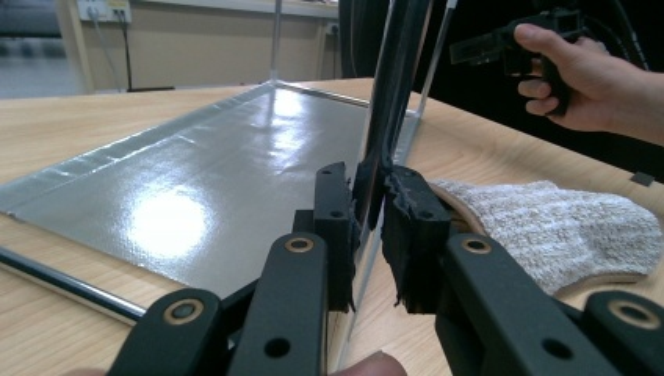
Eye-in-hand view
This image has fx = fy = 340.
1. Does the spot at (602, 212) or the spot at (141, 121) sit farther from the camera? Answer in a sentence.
The spot at (141, 121) is the more distant one.
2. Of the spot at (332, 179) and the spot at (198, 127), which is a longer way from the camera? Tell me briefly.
The spot at (198, 127), by depth.
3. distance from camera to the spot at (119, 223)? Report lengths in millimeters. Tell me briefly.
242 mm, roughly.
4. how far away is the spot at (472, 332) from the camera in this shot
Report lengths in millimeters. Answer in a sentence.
That's 69 mm.
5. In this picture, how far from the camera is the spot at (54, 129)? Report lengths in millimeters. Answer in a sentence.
The depth is 353 mm.
